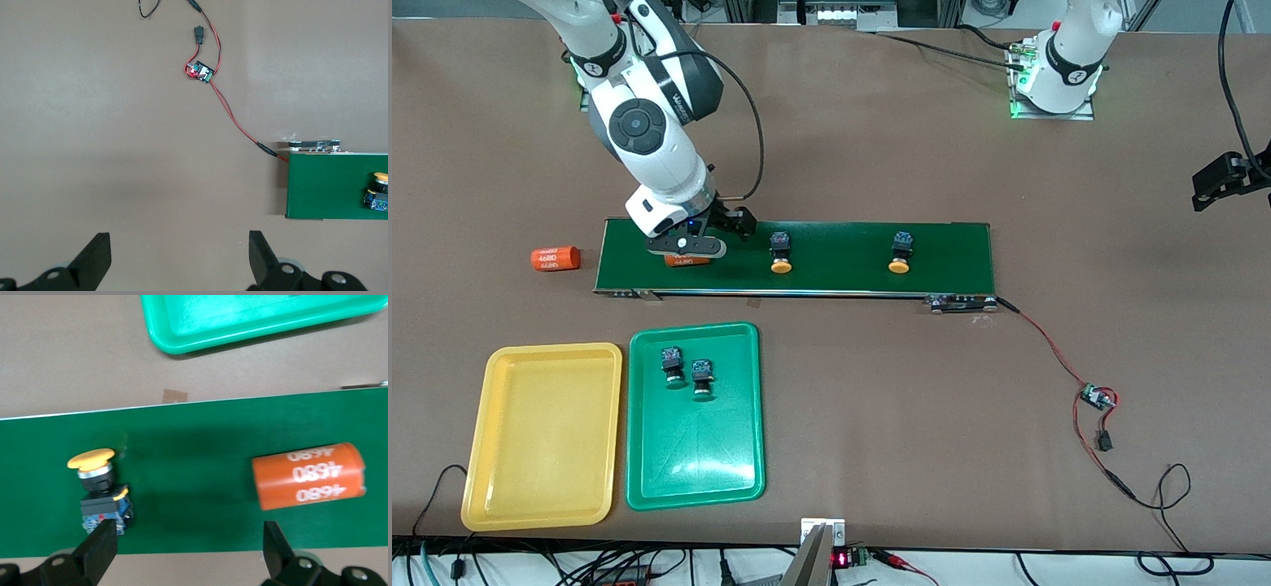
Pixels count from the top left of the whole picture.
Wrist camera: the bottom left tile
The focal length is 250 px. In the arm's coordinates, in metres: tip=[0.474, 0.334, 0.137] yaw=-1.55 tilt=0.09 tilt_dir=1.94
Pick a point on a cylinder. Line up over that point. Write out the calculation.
Cylinder: pixel (309, 474)
Going straight down, the gripper lands at: (203, 487)
Offset right in the image ≈ 0.089 m
Offset up in the image ≈ 0.021 m
Image right, in the arm's axes = (cos(yaw), sin(yaw)) = (cos(-1.55), sin(-1.55)) = (0.021, -1.000)
Image up, in the arm's axes = (-sin(yaw), cos(yaw)) = (1.000, 0.021)
Move = offset right · image right + offset up · image up = 0.089 · (0.021, -1.000) + 0.021 · (1.000, 0.021) = (0.023, -0.089) m
Target = tip + move = (0.474, 0.334) + (0.023, -0.089) = (0.497, 0.245) m
Distance to move = √(0.023² + (-0.089)²) = 0.092 m
Lined up before moving (within 0.02 m)? 0.092 ≥ 0.02, so no
